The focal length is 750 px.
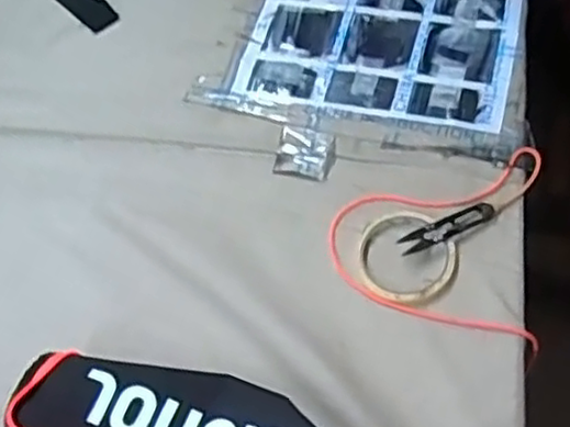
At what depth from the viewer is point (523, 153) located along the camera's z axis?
71.8 centimetres

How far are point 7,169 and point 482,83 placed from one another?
1.622ft

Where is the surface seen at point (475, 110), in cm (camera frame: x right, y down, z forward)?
(19.3, -10.5, 75.5)

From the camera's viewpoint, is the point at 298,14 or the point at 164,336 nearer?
the point at 164,336

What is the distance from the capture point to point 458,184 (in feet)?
2.364

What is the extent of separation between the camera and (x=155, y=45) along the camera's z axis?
0.853m

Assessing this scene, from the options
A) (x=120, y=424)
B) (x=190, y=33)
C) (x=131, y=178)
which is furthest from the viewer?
(x=190, y=33)

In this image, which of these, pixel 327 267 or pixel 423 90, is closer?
pixel 327 267

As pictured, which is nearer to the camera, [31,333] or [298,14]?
[31,333]

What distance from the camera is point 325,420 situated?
0.617 m

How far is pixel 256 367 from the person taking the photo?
64.8 cm

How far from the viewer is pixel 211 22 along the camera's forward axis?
2.832 ft

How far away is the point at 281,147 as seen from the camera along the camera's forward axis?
0.763 m

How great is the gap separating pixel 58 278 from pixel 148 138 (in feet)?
0.570

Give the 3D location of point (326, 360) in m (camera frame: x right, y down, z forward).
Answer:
(0.036, 0.126, 0.643)

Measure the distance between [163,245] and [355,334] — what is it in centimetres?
20.2

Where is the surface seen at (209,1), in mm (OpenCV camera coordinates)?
(-88, -248, 879)

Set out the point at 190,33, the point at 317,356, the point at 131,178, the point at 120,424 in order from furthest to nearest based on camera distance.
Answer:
the point at 190,33 > the point at 131,178 > the point at 317,356 > the point at 120,424

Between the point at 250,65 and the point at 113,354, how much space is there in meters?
0.347

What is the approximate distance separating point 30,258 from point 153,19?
1.060 ft

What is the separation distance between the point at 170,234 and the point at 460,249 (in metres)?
0.273

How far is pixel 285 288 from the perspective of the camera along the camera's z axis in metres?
0.683

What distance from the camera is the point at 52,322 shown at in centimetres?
68.6
